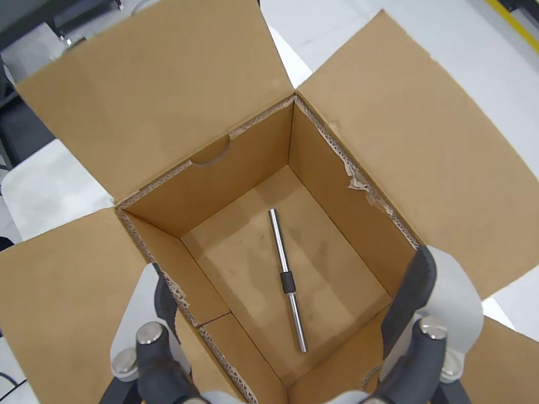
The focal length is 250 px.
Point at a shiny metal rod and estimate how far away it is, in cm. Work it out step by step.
Pixel: (286, 275)
Opposite edges: (273, 208), (302, 351)
Span in pixels = sqrt((302 - 273)**2 + (351 - 208)**2) = 146 px
True span ~ 21.7 cm
Distance = focal length * true span / span in pixels = 250 * 21.7 / 146 = 37.2 cm
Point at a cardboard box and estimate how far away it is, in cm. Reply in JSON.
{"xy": [181, 107], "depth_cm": 24.1}
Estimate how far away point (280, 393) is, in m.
0.313
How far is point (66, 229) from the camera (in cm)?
22.1
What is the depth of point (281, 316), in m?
0.378
